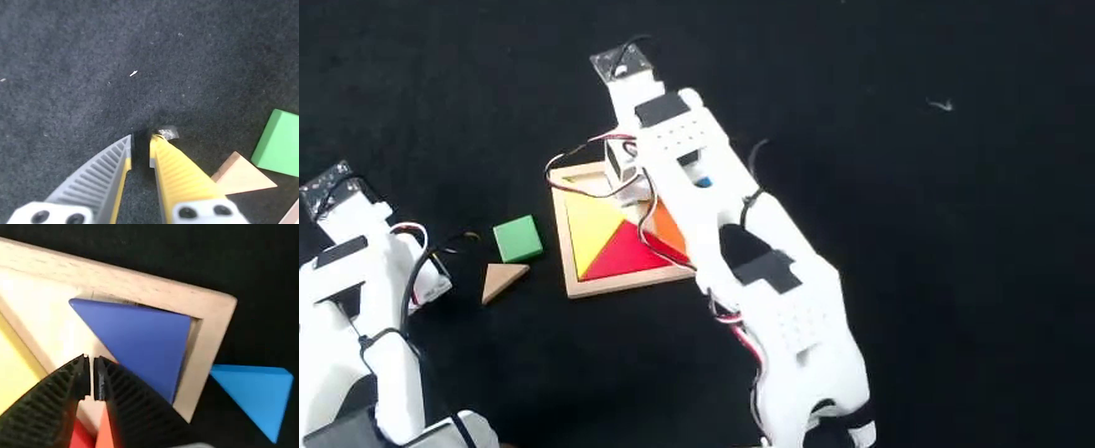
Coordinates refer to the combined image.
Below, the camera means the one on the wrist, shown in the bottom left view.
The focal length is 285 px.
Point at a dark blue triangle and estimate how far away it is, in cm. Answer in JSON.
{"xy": [145, 342], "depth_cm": 11.5}
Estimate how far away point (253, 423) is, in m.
0.133
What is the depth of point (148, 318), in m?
0.111
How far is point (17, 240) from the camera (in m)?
0.112
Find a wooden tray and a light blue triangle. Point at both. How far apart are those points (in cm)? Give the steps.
Wooden tray: at (102, 274), depth: about 10.8 cm
Light blue triangle: at (256, 390), depth: about 12.0 cm
Gap across the image: about 7.9 cm
Depth gap = 12.0 - 10.8 = 1.2 cm
Distance = sqrt(gap across the image^2 + depth gap^2) = sqrt(7.9^2 + 1.2^2) = 8.0 cm
